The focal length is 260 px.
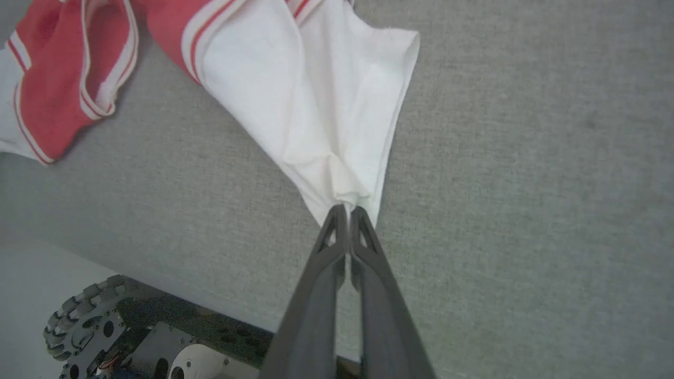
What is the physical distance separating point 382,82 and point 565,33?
79mm

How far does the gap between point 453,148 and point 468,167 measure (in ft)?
0.03

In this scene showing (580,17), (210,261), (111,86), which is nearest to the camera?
(580,17)

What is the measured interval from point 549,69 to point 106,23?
0.892ft

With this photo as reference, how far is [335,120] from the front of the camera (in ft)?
0.39

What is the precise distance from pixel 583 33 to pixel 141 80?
0.24m

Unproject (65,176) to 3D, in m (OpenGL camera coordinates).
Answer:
(-0.195, 0.009, -0.177)

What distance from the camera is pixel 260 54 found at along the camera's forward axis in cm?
12.8

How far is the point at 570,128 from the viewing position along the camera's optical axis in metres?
0.10

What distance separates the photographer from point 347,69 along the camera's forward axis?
0.394ft

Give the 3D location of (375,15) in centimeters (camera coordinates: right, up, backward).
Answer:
(1.9, 8.3, -12.3)

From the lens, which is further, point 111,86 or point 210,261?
point 111,86

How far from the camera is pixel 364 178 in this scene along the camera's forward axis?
11.4 centimetres

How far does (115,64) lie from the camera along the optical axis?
0.17m

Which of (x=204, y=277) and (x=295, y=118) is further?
(x=204, y=277)

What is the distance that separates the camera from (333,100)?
122 mm

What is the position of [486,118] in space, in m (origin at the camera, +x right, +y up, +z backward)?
(0.065, 0.030, -0.110)

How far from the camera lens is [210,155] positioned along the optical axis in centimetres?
14.9

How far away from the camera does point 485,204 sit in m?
0.11

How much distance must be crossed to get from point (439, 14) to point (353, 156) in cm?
7.5

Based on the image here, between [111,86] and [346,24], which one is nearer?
[346,24]

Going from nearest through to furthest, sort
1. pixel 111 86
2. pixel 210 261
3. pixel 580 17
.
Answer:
pixel 580 17 → pixel 210 261 → pixel 111 86

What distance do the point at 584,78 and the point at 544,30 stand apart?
26 millimetres
